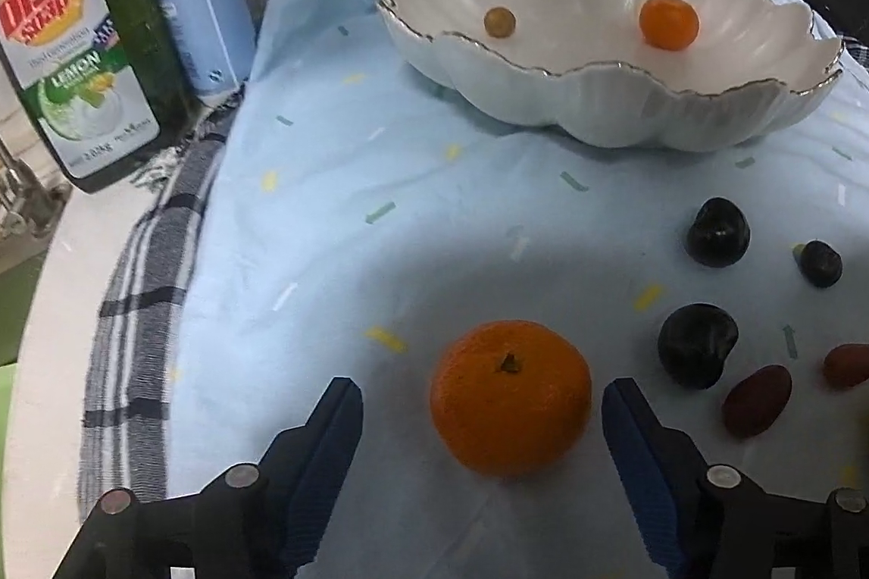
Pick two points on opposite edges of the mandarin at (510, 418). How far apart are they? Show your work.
Actual size ≈ 4.5 cm
Endpoints: (510, 320), (510, 477)
Apparent size = 477 − 320 = 157 px
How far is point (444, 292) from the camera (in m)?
0.176
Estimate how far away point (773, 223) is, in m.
0.195
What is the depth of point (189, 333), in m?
0.164
